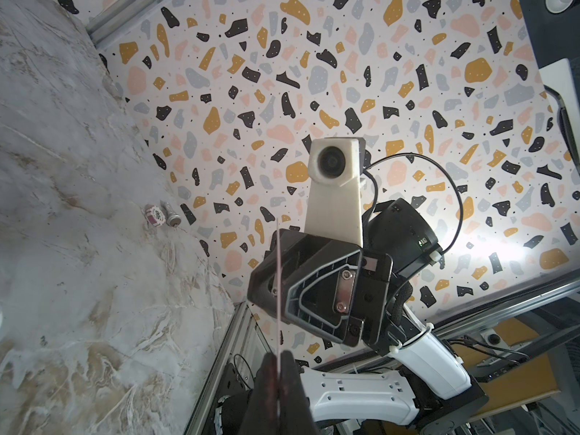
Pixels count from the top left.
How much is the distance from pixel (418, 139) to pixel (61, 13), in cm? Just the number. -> 81.9
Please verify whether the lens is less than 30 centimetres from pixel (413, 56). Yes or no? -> no
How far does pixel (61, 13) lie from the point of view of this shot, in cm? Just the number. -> 47.2
